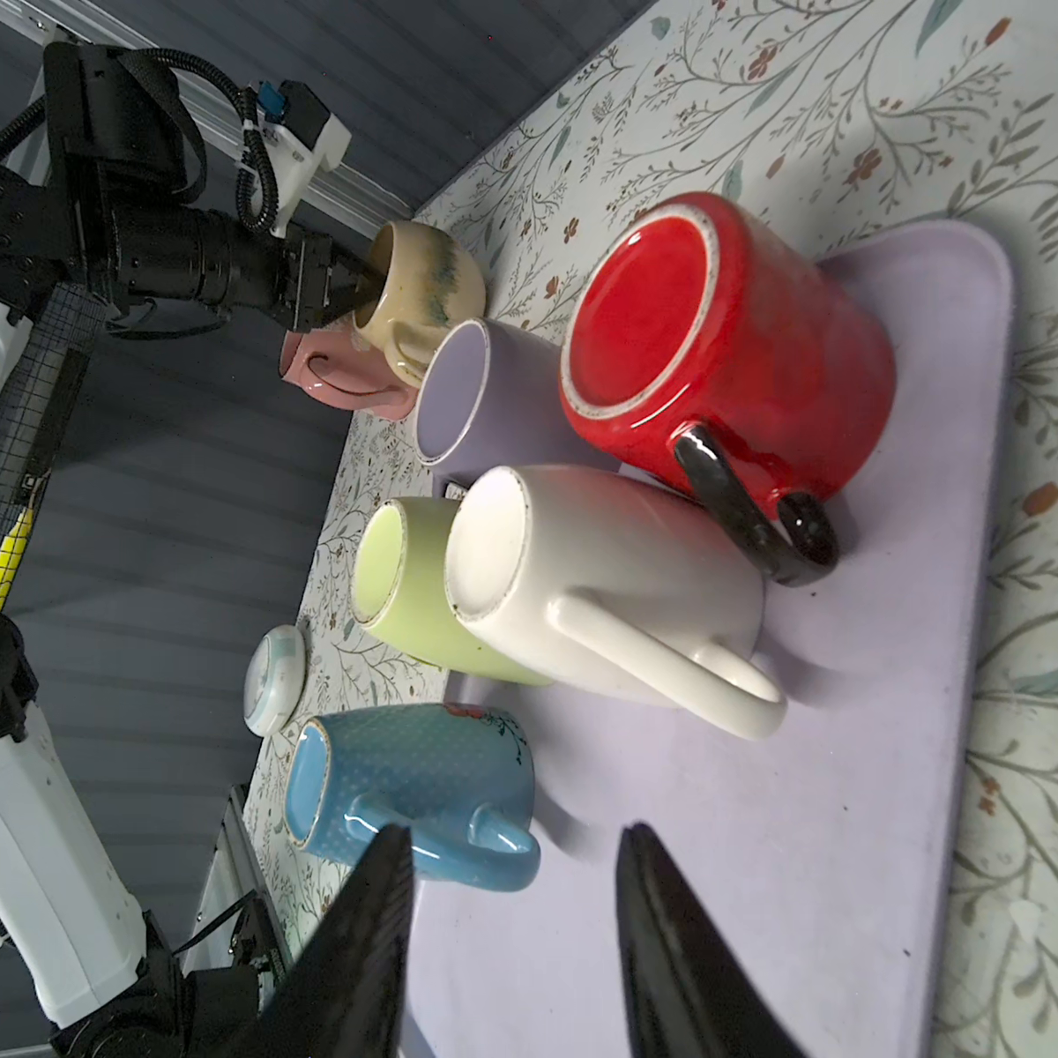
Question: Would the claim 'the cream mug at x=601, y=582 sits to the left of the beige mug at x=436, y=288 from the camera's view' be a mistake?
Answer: yes

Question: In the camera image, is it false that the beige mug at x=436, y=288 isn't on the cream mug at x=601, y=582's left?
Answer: yes

